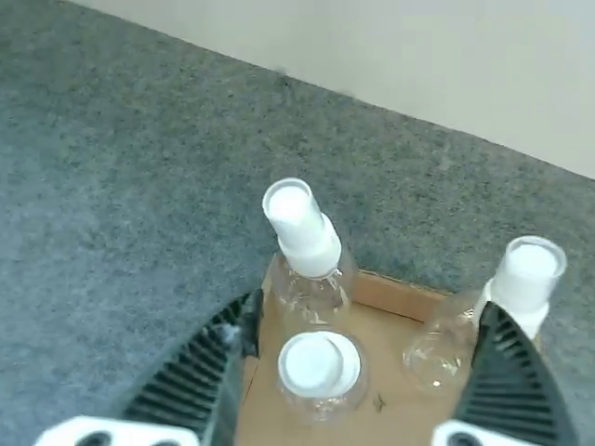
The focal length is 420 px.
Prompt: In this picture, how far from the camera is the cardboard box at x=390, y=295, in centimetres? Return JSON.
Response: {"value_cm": 25.1}

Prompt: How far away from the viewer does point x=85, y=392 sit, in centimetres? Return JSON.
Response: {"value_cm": 25.0}

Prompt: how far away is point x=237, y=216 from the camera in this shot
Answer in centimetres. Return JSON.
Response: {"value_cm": 30.5}

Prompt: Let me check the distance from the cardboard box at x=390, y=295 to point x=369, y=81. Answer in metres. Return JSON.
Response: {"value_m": 0.182}

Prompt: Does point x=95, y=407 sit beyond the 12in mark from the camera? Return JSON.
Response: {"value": false}

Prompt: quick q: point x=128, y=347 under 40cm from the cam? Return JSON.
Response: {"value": true}

